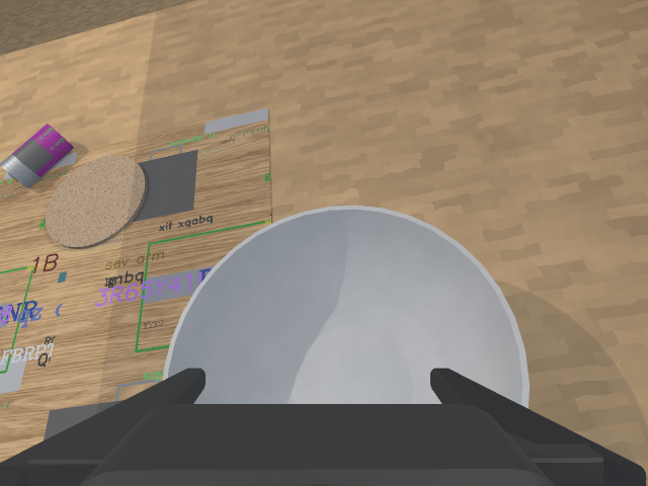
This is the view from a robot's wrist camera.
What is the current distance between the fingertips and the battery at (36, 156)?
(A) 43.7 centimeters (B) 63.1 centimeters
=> (A) 43.7 centimeters
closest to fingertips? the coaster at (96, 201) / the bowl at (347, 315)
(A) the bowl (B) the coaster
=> (A) the bowl
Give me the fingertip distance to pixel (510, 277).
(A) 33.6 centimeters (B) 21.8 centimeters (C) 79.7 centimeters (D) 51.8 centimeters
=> (B) 21.8 centimeters
